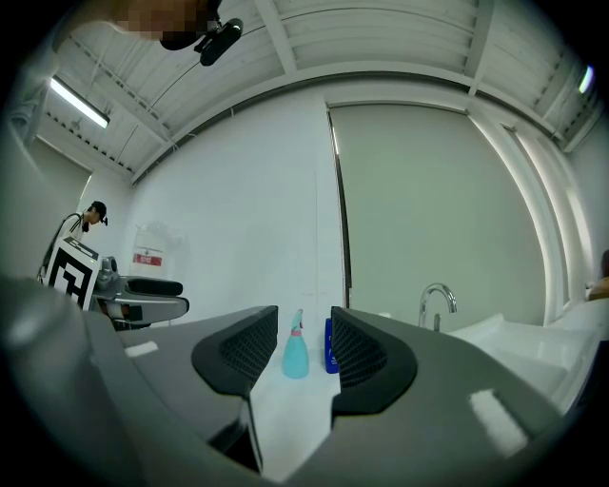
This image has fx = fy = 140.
Which is further off, the spot at (398, 136) or the spot at (428, 245)? -> spot at (398, 136)
Please give distance of the spot at (343, 224) from the spot at (398, 136). Use millimeters. Digits only. -> 797
Tell me the distance from the camera to the spot at (226, 161). Use millimeters. Digits only. -> 868
What's the distance from my viewpoint to the spot at (343, 224)? Use millimeters. Digits only. -> 680
Tell me whether the spot at (423, 211) is closer to the camera than the spot at (345, 168). -> Yes
How far would I have to move to get from the spot at (226, 161) to the spot at (423, 211) in a straight line? Use millimeters. Digits only. -> 1258
